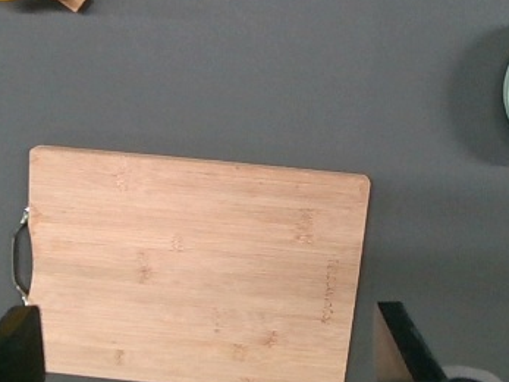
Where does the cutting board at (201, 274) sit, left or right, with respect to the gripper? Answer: Left.
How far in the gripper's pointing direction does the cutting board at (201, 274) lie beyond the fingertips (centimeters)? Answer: 39.4cm.
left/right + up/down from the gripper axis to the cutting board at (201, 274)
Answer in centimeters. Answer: 3.5cm left; 12.1cm down.
